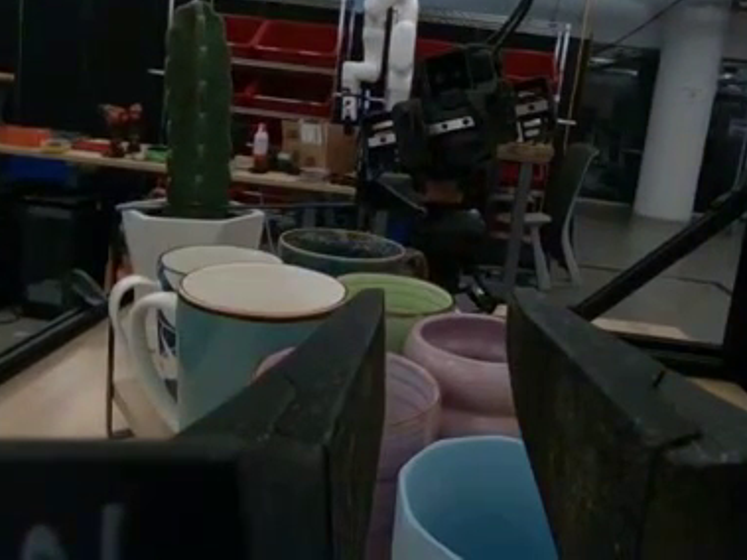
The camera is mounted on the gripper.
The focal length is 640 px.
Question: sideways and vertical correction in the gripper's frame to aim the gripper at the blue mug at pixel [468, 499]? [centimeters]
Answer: Right by 1.8 centimeters, down by 14.2 centimeters.

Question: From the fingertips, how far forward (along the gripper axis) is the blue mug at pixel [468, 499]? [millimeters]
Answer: ~106 millimeters.

